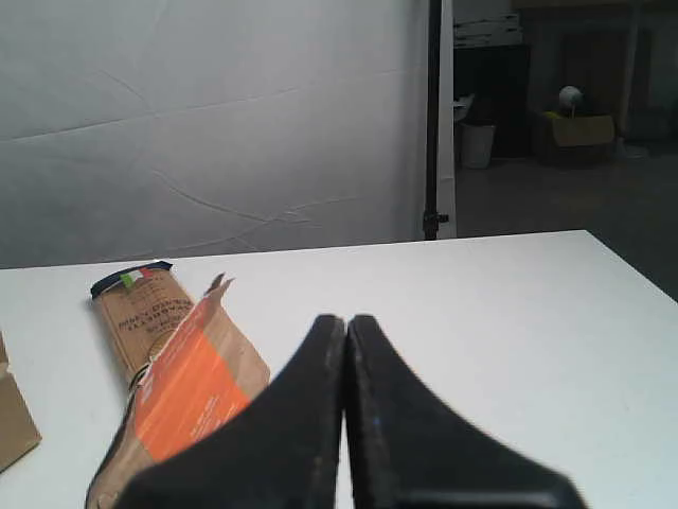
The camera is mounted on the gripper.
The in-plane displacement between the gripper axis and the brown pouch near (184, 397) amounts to 63 mm to the left and 63 mm down.
